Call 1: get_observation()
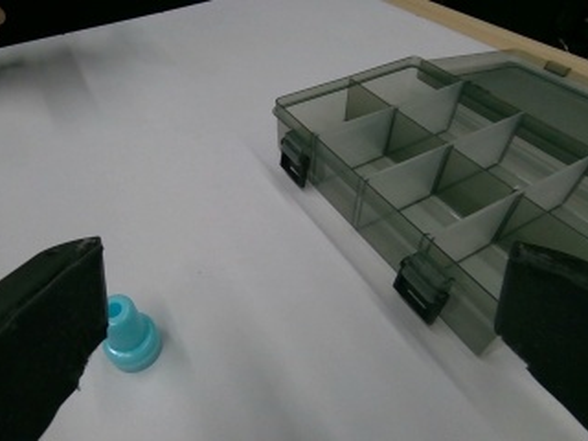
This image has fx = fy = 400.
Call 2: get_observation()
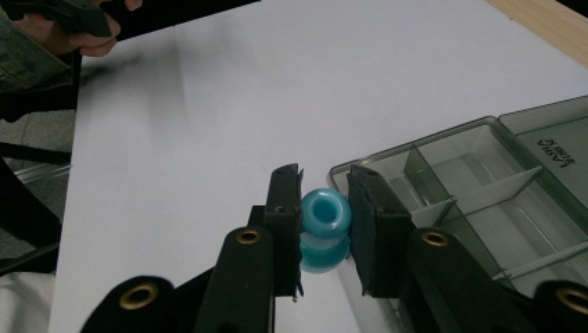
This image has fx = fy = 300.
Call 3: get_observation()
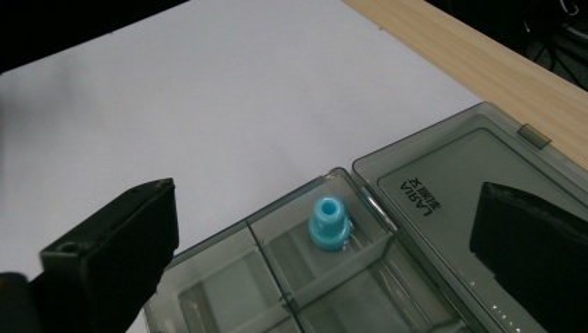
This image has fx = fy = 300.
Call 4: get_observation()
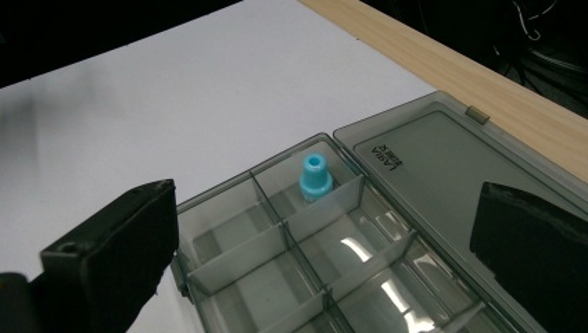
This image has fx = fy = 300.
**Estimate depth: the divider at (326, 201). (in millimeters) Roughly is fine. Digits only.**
200

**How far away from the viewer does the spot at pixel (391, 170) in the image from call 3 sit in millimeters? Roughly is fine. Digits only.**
201

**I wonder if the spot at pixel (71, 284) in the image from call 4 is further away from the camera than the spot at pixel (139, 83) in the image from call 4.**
No

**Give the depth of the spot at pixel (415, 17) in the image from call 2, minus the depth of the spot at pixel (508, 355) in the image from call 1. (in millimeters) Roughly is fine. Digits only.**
168

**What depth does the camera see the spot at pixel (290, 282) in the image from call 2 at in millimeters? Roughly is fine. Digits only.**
75

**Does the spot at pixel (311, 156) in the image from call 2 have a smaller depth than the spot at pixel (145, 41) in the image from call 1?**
Yes

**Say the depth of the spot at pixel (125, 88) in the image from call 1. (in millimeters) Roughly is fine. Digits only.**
370

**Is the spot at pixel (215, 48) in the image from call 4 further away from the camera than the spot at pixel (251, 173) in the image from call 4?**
Yes

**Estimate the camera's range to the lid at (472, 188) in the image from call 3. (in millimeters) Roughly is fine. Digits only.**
200

